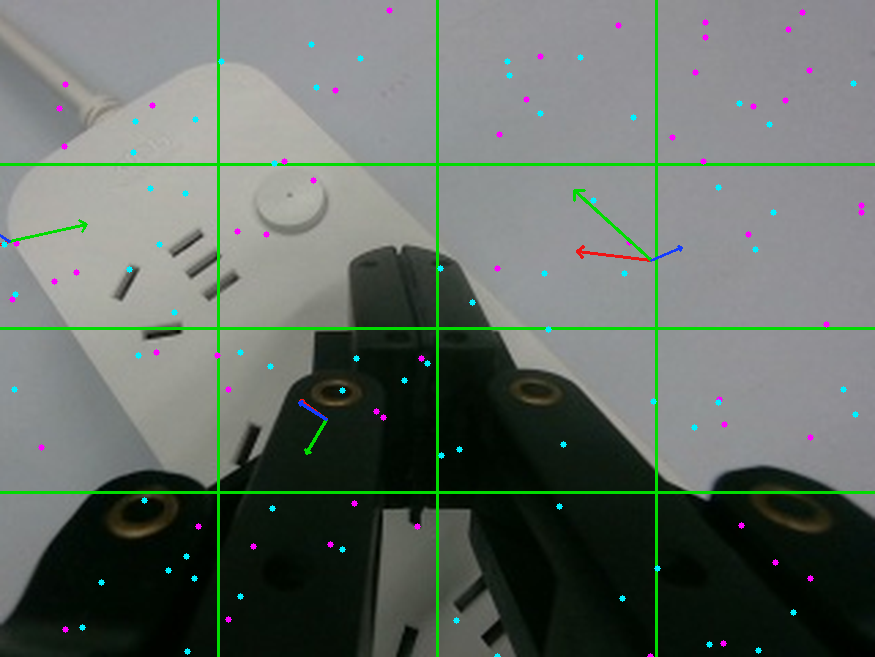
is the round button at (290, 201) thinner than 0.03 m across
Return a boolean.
true

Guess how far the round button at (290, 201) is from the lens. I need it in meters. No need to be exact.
I'd estimate 0.12 m.

